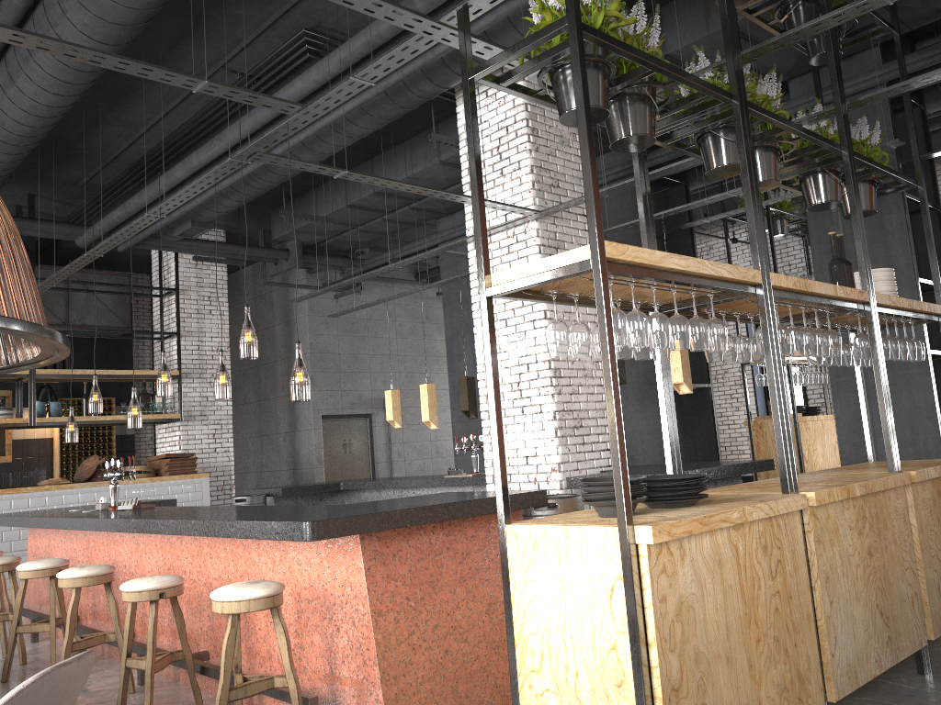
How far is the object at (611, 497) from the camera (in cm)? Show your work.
Opposite edges: (581, 498), (646, 492)
Real span ≈ 24.9 cm
Apparent span = √((646 - 581)² + (498 - 492)²) = 65 px
Focal length ≈ 810 px
Distance from the camera = focal length × real span / apparent span = 810 × 24.9 / 65 = 310.3 cm
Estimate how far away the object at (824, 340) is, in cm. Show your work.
Opposite edges: (818, 315), (821, 365)
Real span ≈ 30.2 cm
Apparent span = √((821 - 818)² + (365 - 315)²) = 50 px
Distance from the camera = focal length × real span / apparent span = 810 × 30.2 / 50 = 489.2 cm
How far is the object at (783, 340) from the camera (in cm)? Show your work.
Opposite edges: (779, 321), (784, 362)
Real span ≈ 23.3 cm
Apparent span = √((784 - 779)² + (362 - 321)²) = 41 px
Distance from the camera = focal length × real span / apparent span = 810 × 23.3 / 41 = 460.3 cm
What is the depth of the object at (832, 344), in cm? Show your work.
Opposite edges: (828, 316), (829, 365)
Real span ≈ 30.4 cm
Apparent span = √((829 - 828)² + (365 - 316)²) = 49 px
Distance from the camera = focal length × real span / apparent span = 810 × 30.4 / 49 = 502.5 cm
